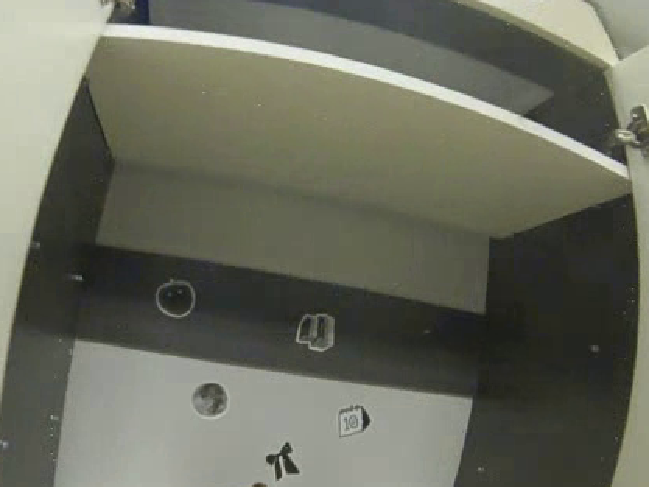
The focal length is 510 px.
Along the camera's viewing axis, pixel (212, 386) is 493 mm out.
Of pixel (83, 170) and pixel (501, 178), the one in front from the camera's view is pixel (83, 170).
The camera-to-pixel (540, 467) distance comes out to 415 mm.
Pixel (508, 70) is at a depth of 506 mm.
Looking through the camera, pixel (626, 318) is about 386 mm away.
